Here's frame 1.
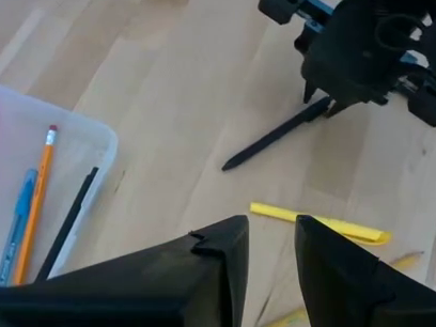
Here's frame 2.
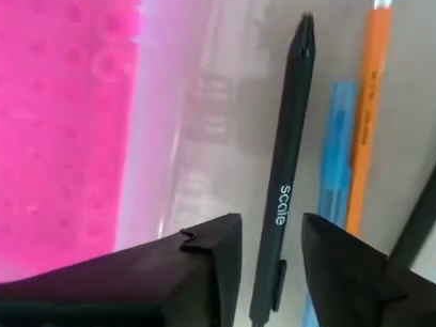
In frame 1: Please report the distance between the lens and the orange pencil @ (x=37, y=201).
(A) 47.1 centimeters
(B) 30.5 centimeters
(B)
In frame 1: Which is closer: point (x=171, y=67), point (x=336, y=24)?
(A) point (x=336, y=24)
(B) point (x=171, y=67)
(A)
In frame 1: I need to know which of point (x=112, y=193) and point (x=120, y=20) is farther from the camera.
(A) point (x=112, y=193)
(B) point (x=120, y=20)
(B)
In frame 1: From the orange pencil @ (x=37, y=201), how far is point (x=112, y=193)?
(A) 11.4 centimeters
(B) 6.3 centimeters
(B)
